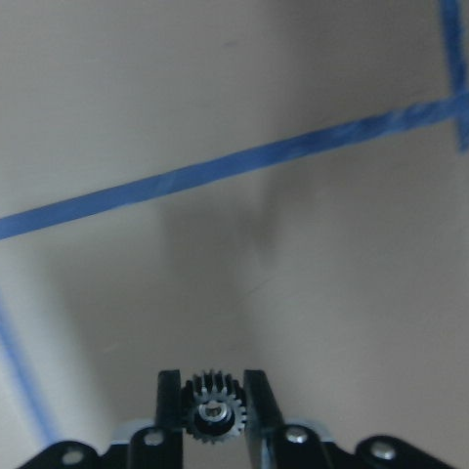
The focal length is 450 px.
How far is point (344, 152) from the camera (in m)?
0.219
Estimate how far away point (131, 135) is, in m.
0.217
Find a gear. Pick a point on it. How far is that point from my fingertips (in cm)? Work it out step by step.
Where the fingertips would meet: at (211, 398), depth: about 16.0 cm
Gear: at (214, 405), depth: about 14.6 cm
Ahead = object depth - fingertip depth = 14.6 - 16.0 = -1.4 cm
Right of the fingertips: about 0.0 cm
Down from the fingertips: about -0.3 cm
Total distance = sqrt(ahead^2 + right^2 + down^2) = sqrt((-1.4)^2 + 0.0^2 + (-0.3)^2) = 1.4 cm
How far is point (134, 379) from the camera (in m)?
0.251
